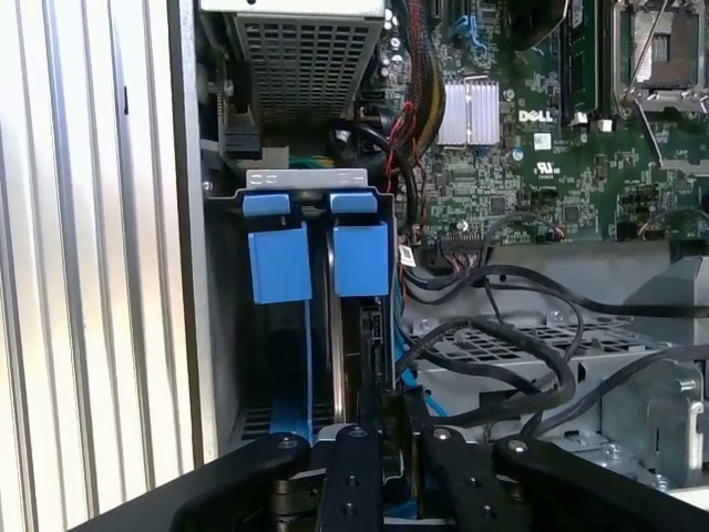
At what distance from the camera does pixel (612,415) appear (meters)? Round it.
I'd say 0.24 m.

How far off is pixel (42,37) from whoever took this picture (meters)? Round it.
Its depth is about 0.28 m.

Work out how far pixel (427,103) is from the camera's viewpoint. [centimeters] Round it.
Estimated at 23 cm.

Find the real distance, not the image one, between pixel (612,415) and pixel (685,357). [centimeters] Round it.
It's about 5 cm.

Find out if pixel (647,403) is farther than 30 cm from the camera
nope

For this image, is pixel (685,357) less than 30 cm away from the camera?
yep

